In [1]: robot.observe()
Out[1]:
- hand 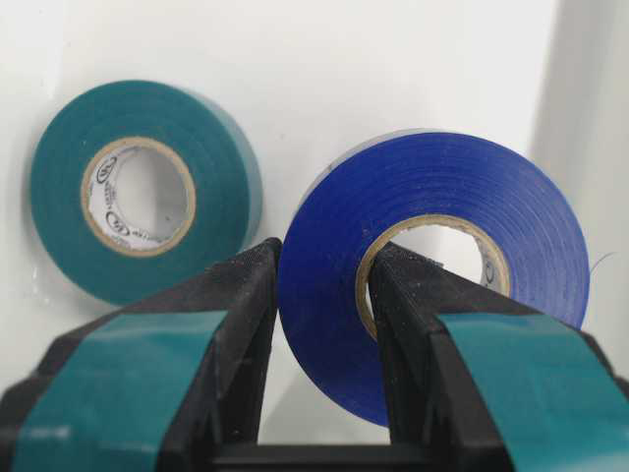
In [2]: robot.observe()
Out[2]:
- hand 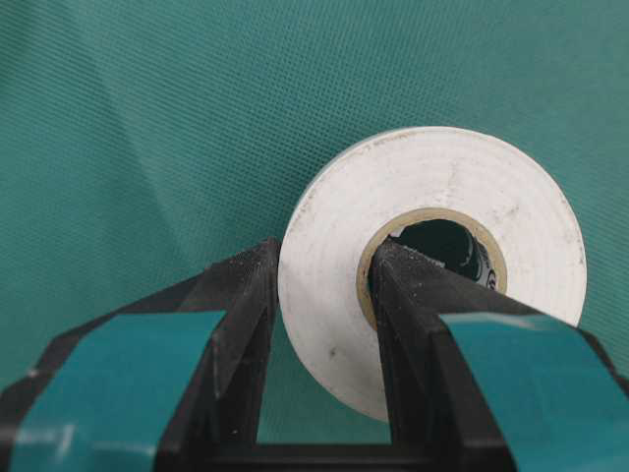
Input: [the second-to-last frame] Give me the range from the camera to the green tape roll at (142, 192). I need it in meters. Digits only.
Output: 0.210
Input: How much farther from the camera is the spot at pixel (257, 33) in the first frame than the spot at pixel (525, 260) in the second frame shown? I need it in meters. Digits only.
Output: 0.064
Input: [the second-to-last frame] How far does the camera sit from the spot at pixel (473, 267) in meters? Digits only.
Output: 0.204
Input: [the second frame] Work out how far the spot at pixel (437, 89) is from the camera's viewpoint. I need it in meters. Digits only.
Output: 0.182
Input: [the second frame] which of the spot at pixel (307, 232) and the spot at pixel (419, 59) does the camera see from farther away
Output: spot at pixel (419, 59)
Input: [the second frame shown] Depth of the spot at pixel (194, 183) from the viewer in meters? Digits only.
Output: 0.187
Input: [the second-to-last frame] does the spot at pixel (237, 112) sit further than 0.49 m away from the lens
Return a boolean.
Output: false
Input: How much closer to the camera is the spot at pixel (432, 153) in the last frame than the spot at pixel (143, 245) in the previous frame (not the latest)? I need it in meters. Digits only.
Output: 0.064
